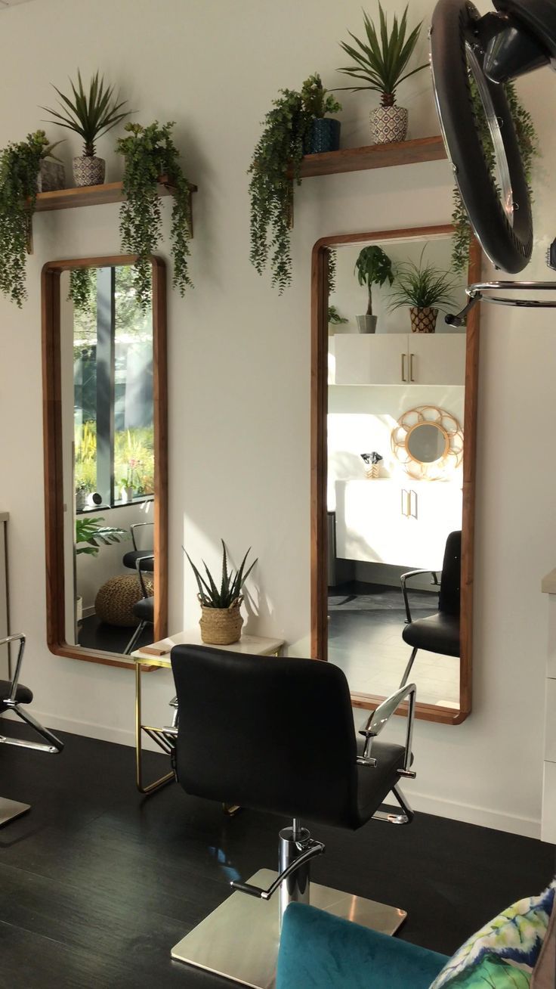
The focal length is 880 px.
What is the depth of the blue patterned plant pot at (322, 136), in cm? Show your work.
Edges: (322, 118), (322, 153)
Actual span ≈ 11.9 cm
Span in the image = 153 − 118 = 35 px
Depth = focal length × actual span ÷ span in the image = 880 × 11.9 ÷ 35 = 299.2 cm
